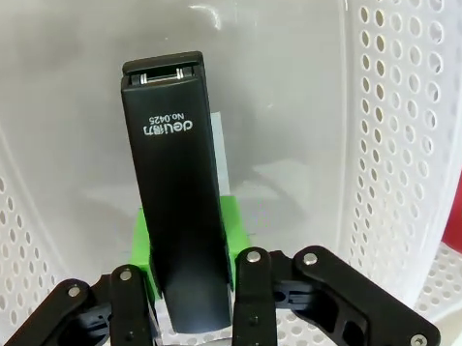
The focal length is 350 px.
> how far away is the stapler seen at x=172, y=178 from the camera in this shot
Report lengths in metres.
0.114 metres
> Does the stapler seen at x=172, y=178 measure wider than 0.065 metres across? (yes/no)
no
